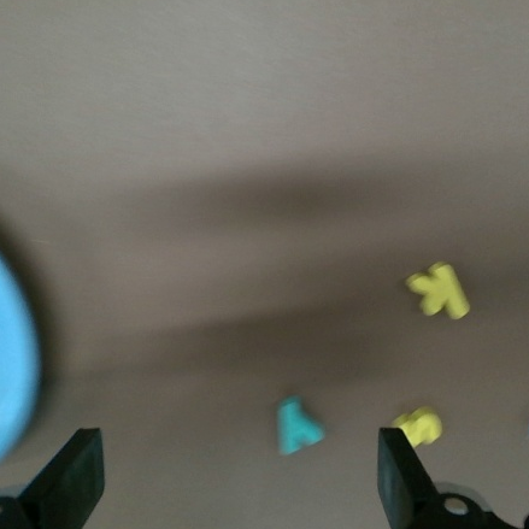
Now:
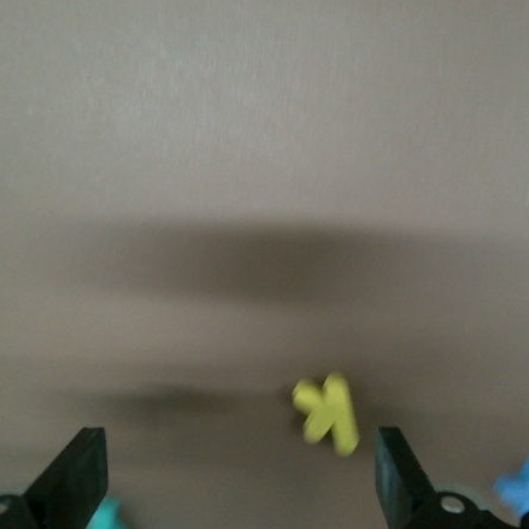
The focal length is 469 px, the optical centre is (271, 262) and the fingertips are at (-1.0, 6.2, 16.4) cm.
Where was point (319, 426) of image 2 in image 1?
[435, 303]
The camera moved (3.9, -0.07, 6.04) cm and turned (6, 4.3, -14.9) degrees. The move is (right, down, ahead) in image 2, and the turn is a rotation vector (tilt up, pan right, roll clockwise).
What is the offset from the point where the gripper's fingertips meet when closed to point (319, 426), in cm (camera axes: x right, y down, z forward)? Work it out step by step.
Match in image 1: (435, 303)
Lens distortion: small
With the camera's turn undone = (435, 303) rotated by (-6, -4.3, 14.9) degrees = (377, 388)
Parallax in x = 377 − 319 = 58 px
Pixels from centre = 377 − 271 = 106 px
Depth = (focal length × move right − pixels from centre × move ahead) ÷ parallax = (469 × 3.9 − 106 × 6.04) ÷ 58 = (1829.1 − 640.24) ÷ 58 = 1188.86 ÷ 58 = 20.5 cm
Right of the camera = (x − centre x) × depth ÷ focal length = (319 − 271) × 20.5 ÷ 469 = 2.1 cm
Down from the camera = (y − centre y) × depth ÷ focal length = (426 − 262) × 20.5 ÷ 469 = 7.2 cm
Offset = (right, down, depth) − fingertips = (2.1, 7.2, 20.5) − (-1.0, 6.2, 16.4) = (3.1, 1.0, 4.1) cm
Between the fingers? no
